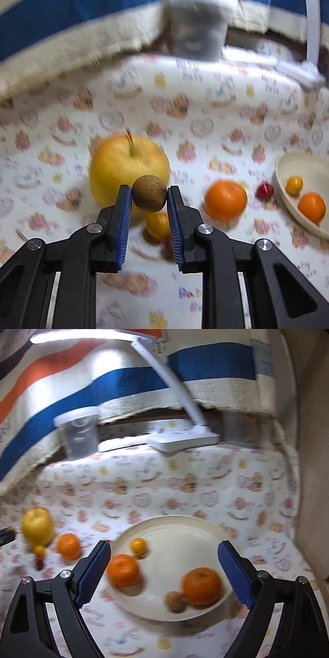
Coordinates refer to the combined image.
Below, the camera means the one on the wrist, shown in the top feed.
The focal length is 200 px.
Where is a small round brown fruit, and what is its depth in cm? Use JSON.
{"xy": [149, 193], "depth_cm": 11.6}
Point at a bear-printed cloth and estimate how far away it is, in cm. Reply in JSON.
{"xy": [18, 182], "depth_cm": 23.4}
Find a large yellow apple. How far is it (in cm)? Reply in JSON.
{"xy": [122, 166], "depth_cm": 18.0}
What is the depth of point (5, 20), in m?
0.16
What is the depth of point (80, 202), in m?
0.22
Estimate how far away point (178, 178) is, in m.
0.27
